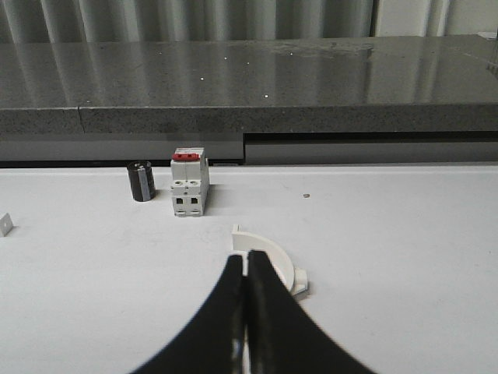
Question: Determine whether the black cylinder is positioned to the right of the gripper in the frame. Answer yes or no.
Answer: no

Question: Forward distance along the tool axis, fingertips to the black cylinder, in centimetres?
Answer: around 35.2 cm

